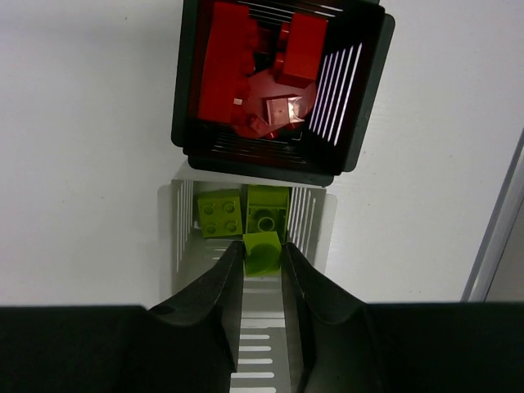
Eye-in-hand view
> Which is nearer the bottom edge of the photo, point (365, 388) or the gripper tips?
point (365, 388)
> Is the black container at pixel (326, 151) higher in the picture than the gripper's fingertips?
yes
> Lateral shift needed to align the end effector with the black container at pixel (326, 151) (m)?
0.036 m right
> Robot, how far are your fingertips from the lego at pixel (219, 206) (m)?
0.104 m
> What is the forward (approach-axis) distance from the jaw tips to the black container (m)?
0.058 m
